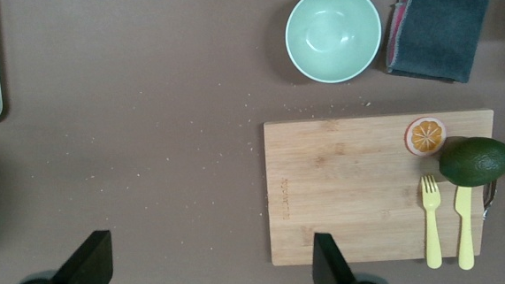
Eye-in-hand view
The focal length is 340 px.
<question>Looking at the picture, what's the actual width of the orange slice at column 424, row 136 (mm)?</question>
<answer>62 mm</answer>
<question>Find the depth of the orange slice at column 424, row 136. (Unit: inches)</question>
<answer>19.3 in</answer>
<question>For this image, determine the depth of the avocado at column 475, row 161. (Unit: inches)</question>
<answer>17.5 in</answer>
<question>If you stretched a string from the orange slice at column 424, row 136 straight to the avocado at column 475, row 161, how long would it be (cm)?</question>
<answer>7.0 cm</answer>
